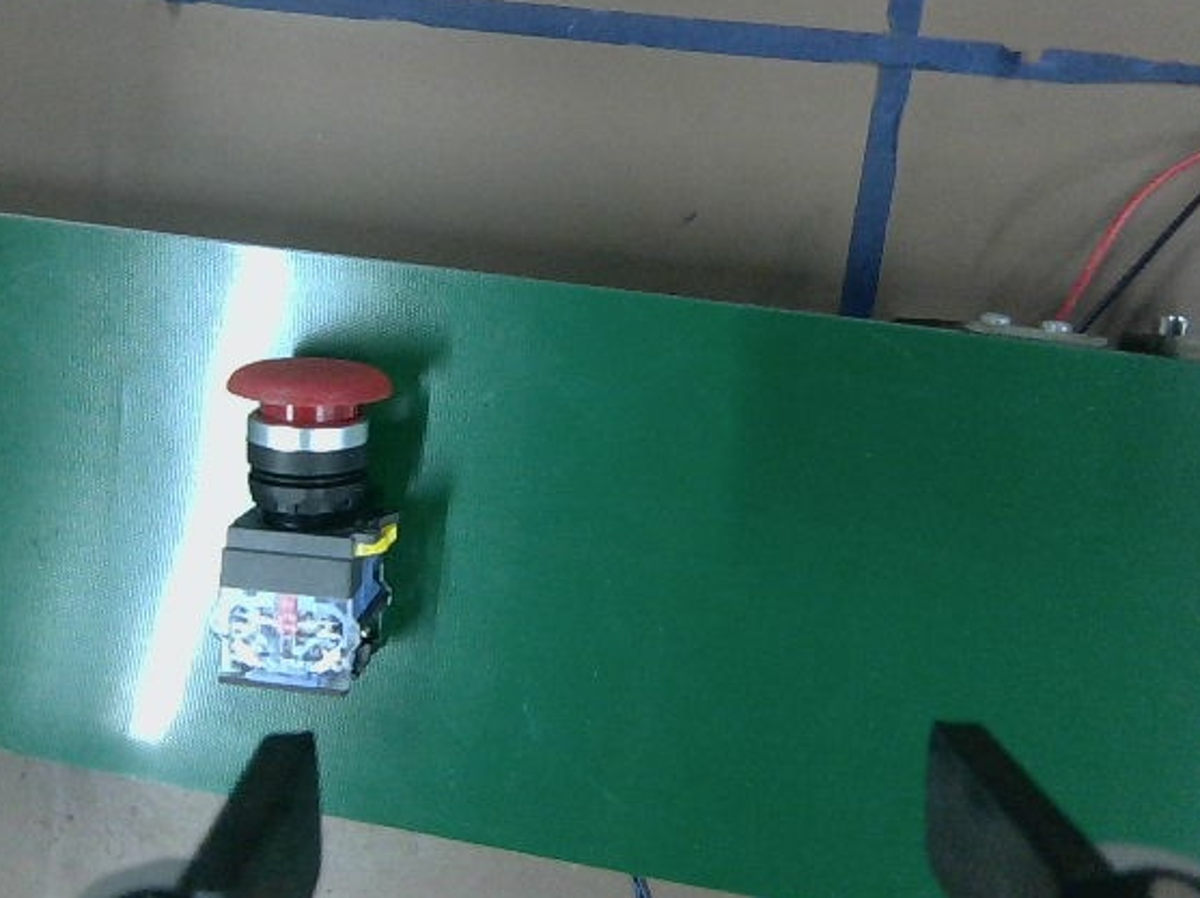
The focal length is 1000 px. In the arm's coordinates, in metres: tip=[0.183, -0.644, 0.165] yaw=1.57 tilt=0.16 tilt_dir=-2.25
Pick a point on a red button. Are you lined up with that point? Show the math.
Red button: pixel (302, 390)
Where the gripper would land: (639, 609)
Offset right in the image ~ -0.077 m
Offset up in the image ~ 0.059 m
Image right, in the arm's axes = (cos(yaw), sin(yaw)) = (cos(1.57), sin(1.57)) = (0.001, 1.000)
Image up, in the arm's axes = (-sin(yaw), cos(yaw)) = (-1.000, 0.001)
Move = offset right * image right + offset up * image up = -0.077 * (0.001, 1.000) + 0.059 * (-1.000, 0.001) = (-0.059, -0.077) m
Target = tip + move = (0.183, -0.644) + (-0.059, -0.077) = (0.124, -0.721) m
Length of the move = sqrt((-0.059)**2 + (-0.077)**2) = 0.097 m
Lined up (within 0.02 m)? 0.097 >= 0.02, so no
